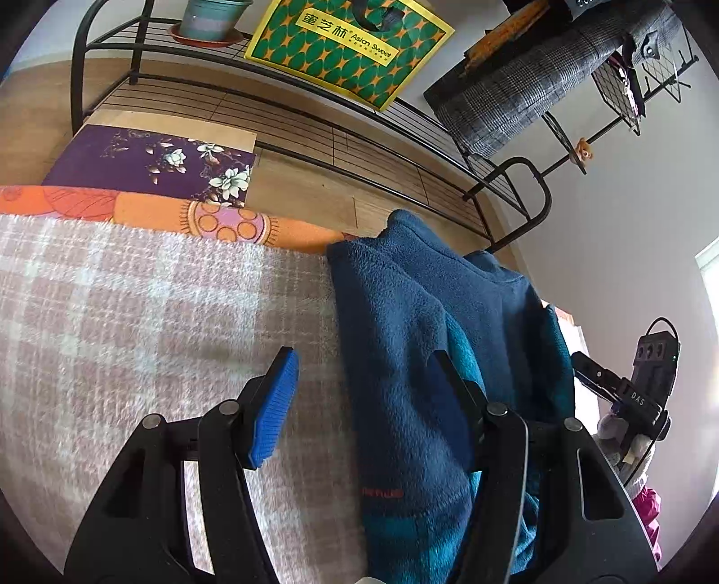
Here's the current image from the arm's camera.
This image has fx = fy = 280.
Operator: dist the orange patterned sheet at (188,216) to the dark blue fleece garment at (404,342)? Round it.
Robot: Approximately 0.14 m.
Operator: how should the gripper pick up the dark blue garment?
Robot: pinch a fold of the soft fabric gently and lift it slowly so it doesn't snag or drag the cloth underneath.
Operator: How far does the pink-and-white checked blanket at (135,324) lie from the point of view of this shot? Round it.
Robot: Somewhere near 0.10 m.
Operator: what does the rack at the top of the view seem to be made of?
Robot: it looks like black metal bars and wire.
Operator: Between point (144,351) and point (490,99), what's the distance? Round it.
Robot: Estimated: 0.68 m.
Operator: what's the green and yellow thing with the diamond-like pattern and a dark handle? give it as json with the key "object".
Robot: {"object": "gift bag"}
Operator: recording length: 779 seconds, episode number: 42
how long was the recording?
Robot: the recording was 779 seconds long.
